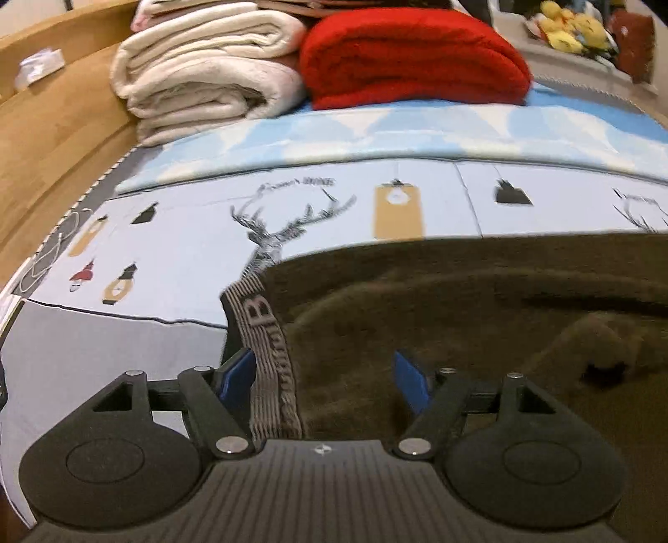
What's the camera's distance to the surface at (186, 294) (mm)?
The scene depth at the surface at (186, 294) is 342 millimetres.

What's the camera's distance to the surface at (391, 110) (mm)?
The scene depth at the surface at (391, 110) is 622 millimetres.

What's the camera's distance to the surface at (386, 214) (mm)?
The scene depth at the surface at (386, 214) is 379 millimetres.

